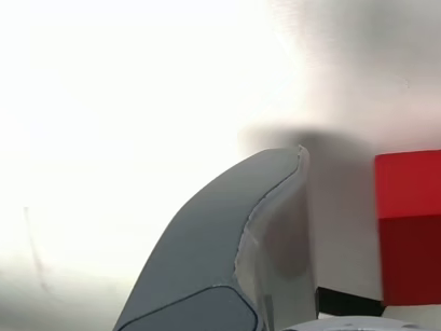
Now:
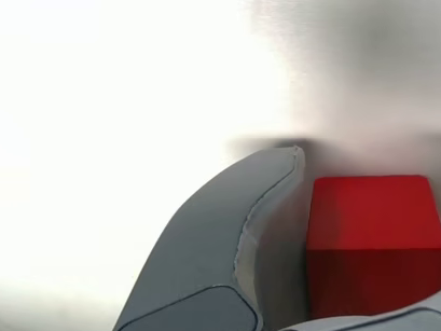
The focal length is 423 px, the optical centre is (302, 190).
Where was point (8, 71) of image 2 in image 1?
[72, 58]
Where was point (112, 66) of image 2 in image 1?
[169, 51]
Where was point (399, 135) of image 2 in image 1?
[440, 113]
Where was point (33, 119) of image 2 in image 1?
[93, 103]
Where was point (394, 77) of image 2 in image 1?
[436, 57]
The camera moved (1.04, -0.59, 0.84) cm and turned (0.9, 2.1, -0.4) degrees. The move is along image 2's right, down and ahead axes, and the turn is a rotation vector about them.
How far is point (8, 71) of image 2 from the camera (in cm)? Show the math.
In image 1: (72, 58)
Lens distortion: too large to triangulate
Depth by eye ≈ 13.9 cm
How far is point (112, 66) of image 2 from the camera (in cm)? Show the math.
In image 1: (169, 51)
Lens distortion: small
With the camera's turn undone = (169, 51) rotated by (-0.9, -2.1, 0.4) degrees = (153, 56)
Disparity in x = 153 - 112 = 41 px
Pixels from centre = 153 - 302 = -149 px
Depth = (focal length × move right - pixels from centre × move ahead) / disparity = (423 × 1.04 - (-149) × 0.84) / 41 = (439.92 - (-125.16)) / 41 = 565.08 / 41 = 13.8 cm
